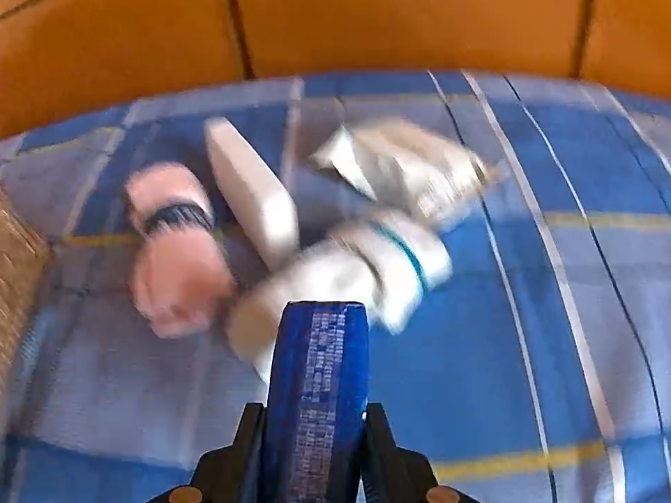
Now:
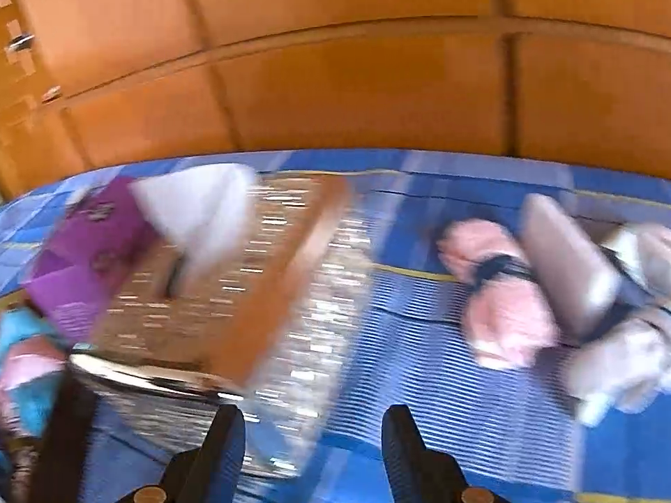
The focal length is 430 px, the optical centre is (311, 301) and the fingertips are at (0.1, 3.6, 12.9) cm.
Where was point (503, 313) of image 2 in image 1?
[157, 272]
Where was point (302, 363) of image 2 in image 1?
out of view
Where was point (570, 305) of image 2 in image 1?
[255, 240]
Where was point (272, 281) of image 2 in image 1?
out of view
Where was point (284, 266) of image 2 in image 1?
out of view
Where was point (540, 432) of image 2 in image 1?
[216, 401]
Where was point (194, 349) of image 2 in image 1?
out of view
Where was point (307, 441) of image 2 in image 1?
out of view
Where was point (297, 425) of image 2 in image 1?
out of view
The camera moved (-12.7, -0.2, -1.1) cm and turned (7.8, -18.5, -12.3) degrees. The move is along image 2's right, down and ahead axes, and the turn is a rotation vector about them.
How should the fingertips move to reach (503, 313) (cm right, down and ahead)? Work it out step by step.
Match in image 1: (157, 272)
Lens distortion: too large to triangulate
Estimated depth ≈ 25.0 cm
Right of the camera ≈ 12.0 cm
Down from the camera ≈ 0.8 cm
Offset = (right, down, depth) - fingertips = (12.0, 0.8, 25.0) - (0.1, 3.6, 12.9) = (11.9, -2.8, 12.1) cm
Would closing now pinch that exact spot? no
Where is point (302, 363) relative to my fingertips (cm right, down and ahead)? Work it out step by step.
Match in image 1: out of view, so can't triangulate
Estimated depth ≈ 20.5 cm
Right of the camera = (x - centre x) · depth / focal length = (302 - 311) · 20.5 / 430 = -0.4 cm
Down from the camera = (y - centre y) · depth / focal length = (363 - 301) · 20.5 / 430 = 3.0 cm
Offset = (right, down, depth) - fingertips = (-0.4, 3.0, 20.5) - (0.1, 3.6, 12.9) = (-0.5, -0.6, 7.6) cm
Would closing now pinch that exact spot? no
